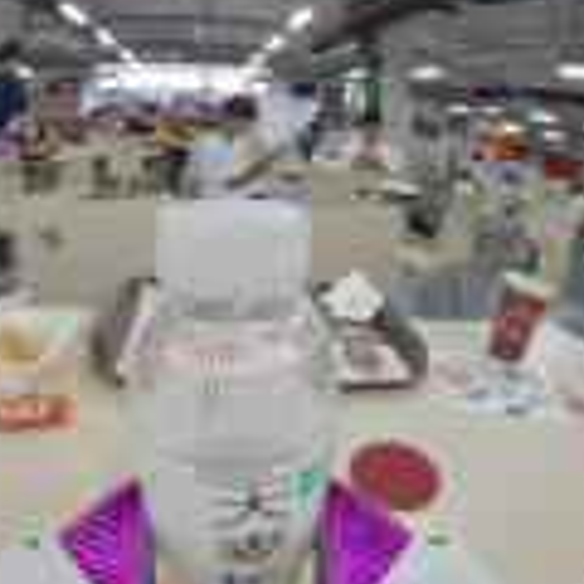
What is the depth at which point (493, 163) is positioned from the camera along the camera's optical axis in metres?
6.163

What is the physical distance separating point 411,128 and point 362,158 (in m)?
4.375

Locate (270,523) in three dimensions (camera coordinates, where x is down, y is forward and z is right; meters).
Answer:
(0.057, 0.095, -0.004)

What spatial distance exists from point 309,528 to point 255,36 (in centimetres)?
836.8

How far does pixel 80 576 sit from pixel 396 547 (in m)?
0.079

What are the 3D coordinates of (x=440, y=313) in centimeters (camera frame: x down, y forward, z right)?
(14.7, 299.2, 109.5)

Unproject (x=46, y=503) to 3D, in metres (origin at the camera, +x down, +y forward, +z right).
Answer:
(0.170, 0.268, -0.192)

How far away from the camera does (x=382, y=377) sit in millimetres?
517

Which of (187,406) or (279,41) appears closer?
(187,406)

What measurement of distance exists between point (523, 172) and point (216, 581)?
687.1 centimetres

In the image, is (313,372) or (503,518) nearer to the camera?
(313,372)

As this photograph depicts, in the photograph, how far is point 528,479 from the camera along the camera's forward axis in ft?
1.197

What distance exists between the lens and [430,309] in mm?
3059

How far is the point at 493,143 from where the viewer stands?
7172 mm

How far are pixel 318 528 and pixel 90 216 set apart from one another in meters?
0.819

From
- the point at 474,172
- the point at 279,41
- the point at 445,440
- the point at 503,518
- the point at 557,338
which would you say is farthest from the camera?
the point at 279,41

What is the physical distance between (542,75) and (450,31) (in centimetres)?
190.1

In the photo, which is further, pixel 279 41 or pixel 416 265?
pixel 279 41

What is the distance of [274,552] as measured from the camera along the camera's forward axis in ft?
0.329

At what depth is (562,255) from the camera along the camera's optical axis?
1.541 metres

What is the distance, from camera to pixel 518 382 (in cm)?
55.3

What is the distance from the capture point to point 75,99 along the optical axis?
6.338m

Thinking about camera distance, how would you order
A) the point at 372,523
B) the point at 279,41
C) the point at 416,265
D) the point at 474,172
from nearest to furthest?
the point at 372,523, the point at 416,265, the point at 474,172, the point at 279,41
